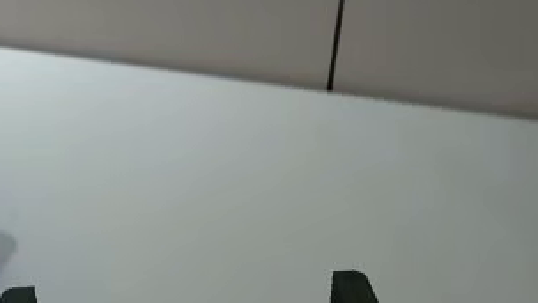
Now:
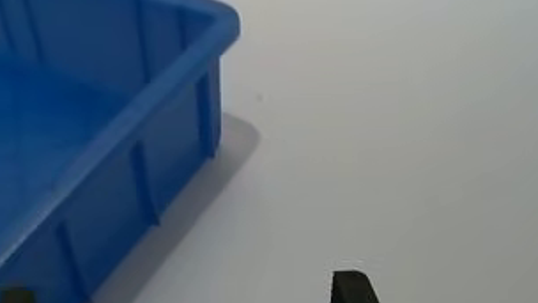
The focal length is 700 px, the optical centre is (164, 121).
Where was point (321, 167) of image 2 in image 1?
[67, 260]
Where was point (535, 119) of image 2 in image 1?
[228, 205]
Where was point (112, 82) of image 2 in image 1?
out of view
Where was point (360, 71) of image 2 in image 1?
[98, 184]
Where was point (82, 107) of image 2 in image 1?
out of view
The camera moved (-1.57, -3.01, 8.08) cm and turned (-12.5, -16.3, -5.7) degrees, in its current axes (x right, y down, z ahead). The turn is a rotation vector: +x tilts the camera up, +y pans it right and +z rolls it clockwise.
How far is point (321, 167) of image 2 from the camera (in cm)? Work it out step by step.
Same point in image 1: (67, 260)
Lens distortion: small
Without the rotation = (67, 260) rotated by (12.5, 16.3, 5.7) degrees = (262, 105)
Shift in y = 105 − 167 = -62 px
Pixels from centre = 105 − 121 = -16 px
Depth = (focal length × move down − pixels from centre × move ahead) / shift = (700 × (-3.01) − (-16) × 8.08) / (-62) = (-2107 − (-129.28)) / (-62) = -1977.72 / (-62) = 31.9 cm
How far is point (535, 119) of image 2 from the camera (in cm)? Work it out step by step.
Same point in image 1: (228, 205)
Lens distortion: small
Without the rotation = (228, 205) rotated by (12.5, 16.3, 5.7) degrees = (438, 68)
Shift in x = 438 − 535 = -97 px
Pixels from centre = 438 − 164 = 274 px
Depth = (focal length × move right − pixels from centre × move ahead) / shift = (700 × (-1.57) − 274 × 8.08) / (-97) = (-1099 − 2213.92) / (-97) = -3312.92 / (-97) = 34.2 cm
